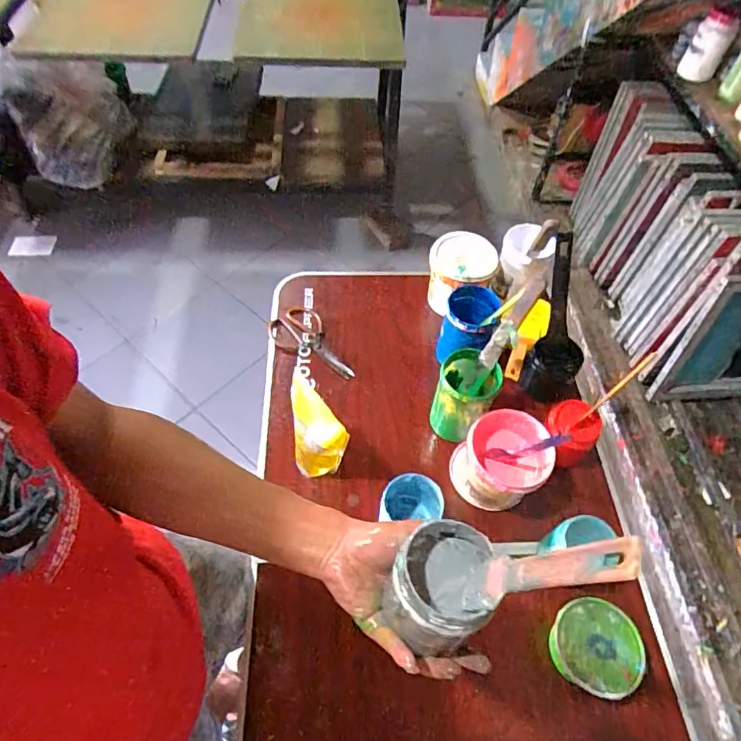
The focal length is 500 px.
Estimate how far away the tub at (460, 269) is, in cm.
99.8
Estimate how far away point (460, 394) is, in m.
0.804
